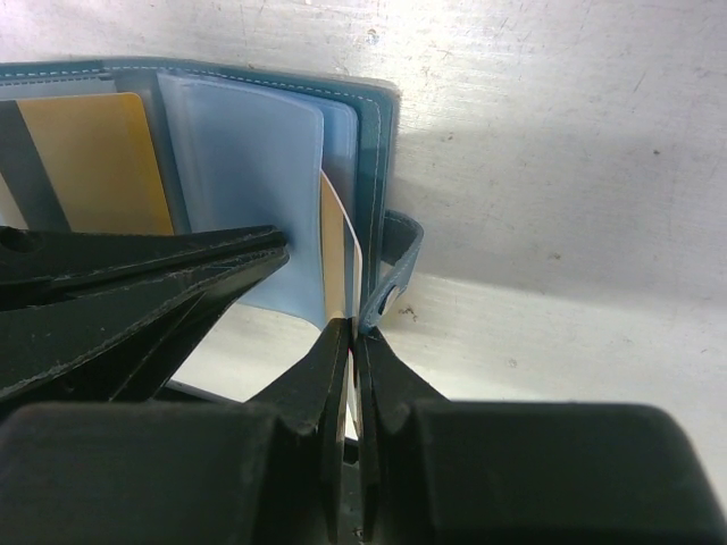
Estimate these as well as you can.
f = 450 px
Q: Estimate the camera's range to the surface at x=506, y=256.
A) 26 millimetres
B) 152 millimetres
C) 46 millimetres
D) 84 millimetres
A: B
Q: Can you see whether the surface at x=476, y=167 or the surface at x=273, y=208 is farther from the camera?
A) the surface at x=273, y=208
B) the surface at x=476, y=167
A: A
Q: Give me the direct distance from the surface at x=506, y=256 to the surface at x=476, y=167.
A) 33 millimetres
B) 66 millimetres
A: A
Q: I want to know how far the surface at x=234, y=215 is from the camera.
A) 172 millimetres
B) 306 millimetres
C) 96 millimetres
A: A
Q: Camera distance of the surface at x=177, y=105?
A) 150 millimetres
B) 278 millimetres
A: A
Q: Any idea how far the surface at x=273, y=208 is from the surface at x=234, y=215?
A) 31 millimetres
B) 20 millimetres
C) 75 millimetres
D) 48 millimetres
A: B
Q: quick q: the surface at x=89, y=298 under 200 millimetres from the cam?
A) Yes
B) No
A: A
